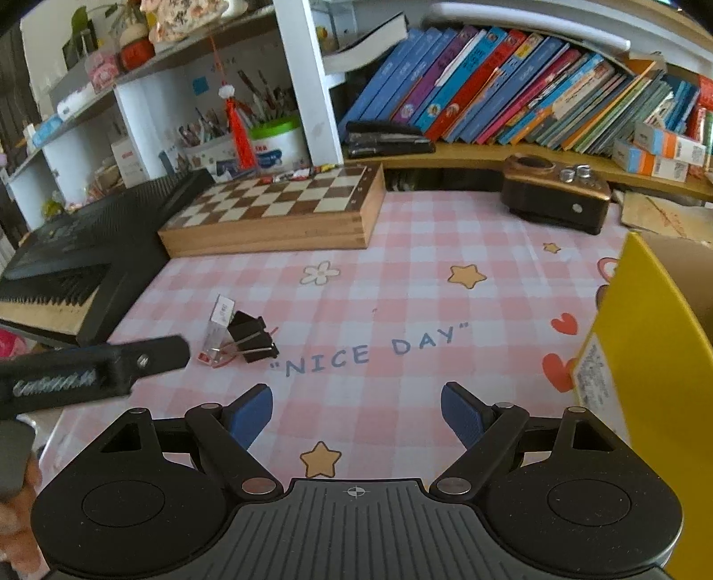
I'd like the distance from the camera to the spot at pixel <466, 243>.
A) 33 centimetres
B) 20 centimetres
Answer: A
Estimate how far from the lens the spot at pixel <405, 340> is.
A) 25 centimetres
B) 50 centimetres
C) 13 centimetres
Answer: A
i need the depth for the spot at pixel <515, 310>
A) 26 centimetres
B) 13 centimetres
Answer: A
Work out how far the spot at pixel <198, 244> is from the camera's viewpoint.
A) 39 centimetres
B) 25 centimetres
Answer: A
Tell me the distance between the spot at pixel <405, 340> and the spot at pixel <371, 268>.
A) 14 centimetres
B) 10 centimetres
C) 7 centimetres
Answer: B
Which is farther from the spot the photo was taken from, the spot at pixel <94, 183> or the spot at pixel <371, 268>?
A) the spot at pixel <94, 183>
B) the spot at pixel <371, 268>
Answer: A
